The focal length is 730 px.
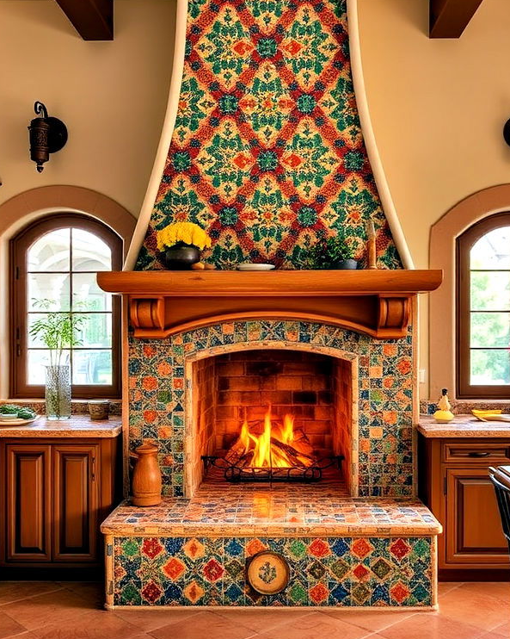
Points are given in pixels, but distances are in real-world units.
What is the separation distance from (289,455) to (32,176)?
8.13 ft

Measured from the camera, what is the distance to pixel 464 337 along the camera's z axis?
4793 millimetres

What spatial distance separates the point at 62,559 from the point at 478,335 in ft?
9.66

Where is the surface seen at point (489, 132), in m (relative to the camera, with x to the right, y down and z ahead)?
(1.51, -1.21, 4.65)

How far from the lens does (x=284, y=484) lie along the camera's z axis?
463 centimetres

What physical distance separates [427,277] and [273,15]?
1.80 metres

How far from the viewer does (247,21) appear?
4.29 meters

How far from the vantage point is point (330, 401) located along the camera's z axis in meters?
4.99

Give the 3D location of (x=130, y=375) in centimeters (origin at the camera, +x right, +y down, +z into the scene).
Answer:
(-74, 33, 436)

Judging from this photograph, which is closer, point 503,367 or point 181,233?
point 181,233

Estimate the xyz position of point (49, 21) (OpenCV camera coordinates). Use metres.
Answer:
(-1.33, -1.93, 4.72)

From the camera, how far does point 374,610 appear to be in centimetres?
380

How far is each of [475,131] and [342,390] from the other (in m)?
1.87

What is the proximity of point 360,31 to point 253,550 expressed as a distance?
3281 mm

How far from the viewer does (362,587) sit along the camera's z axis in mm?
3809

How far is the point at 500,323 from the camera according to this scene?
4806mm

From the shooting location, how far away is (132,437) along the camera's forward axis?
435 centimetres

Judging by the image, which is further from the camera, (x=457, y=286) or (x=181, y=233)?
(x=457, y=286)

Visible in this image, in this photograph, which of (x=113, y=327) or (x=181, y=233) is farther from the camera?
(x=113, y=327)

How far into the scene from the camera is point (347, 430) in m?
4.49

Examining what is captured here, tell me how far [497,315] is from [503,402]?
572 millimetres
